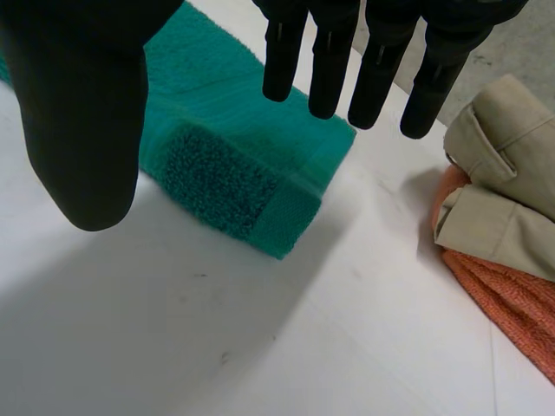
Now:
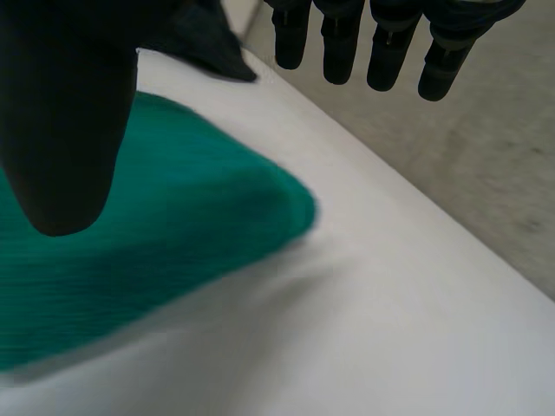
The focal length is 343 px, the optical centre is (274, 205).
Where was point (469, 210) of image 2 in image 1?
out of view
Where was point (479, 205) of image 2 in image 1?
out of view
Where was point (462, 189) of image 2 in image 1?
out of view
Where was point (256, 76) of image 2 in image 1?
out of view
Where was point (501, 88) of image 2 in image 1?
out of view
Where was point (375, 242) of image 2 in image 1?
out of view
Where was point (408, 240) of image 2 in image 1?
out of view
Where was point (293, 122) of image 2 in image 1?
out of view
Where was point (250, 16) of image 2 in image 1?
out of view
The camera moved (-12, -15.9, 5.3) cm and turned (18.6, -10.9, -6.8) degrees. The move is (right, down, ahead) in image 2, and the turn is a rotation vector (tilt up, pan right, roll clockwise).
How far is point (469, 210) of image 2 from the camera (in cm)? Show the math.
In image 1: out of view, so can't triangulate
Depth by eye ≈ 60.9 cm
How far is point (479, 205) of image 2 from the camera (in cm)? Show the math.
In image 1: out of view, so can't triangulate
Depth by eye ≈ 60.0 cm
